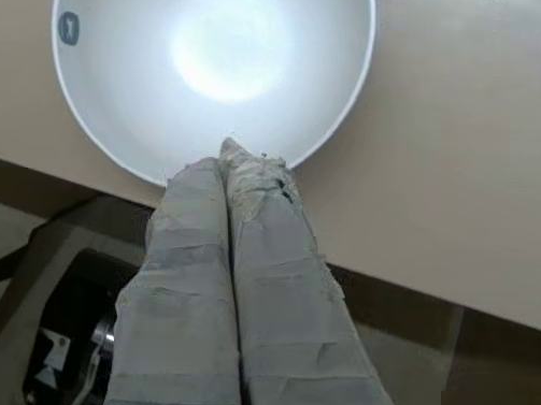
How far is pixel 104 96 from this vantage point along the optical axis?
262 mm

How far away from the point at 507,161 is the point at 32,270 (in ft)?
2.980

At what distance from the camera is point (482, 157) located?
27.9cm

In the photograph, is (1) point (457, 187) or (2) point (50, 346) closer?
(1) point (457, 187)

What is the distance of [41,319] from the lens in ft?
3.360

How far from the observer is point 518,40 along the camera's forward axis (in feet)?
0.888

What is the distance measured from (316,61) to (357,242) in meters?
0.075

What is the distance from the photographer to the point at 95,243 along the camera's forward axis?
1.058 metres

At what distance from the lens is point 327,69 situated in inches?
10.17

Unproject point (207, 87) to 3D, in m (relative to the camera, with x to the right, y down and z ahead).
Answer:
(-0.027, -0.048, 0.290)

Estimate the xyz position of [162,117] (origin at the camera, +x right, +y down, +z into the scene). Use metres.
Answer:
(-0.044, -0.035, 0.280)

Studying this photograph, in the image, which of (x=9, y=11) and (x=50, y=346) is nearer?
(x=9, y=11)

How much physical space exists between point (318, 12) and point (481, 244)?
110mm

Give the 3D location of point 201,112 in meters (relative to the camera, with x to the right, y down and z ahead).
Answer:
(-0.029, -0.037, 0.288)

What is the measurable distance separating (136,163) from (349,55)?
0.085 metres

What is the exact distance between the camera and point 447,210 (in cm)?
28.3

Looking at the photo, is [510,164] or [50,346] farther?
[50,346]

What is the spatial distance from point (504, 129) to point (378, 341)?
97.4cm

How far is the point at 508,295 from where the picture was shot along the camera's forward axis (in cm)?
28.4

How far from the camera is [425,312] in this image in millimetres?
1195

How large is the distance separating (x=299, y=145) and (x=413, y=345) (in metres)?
1.011
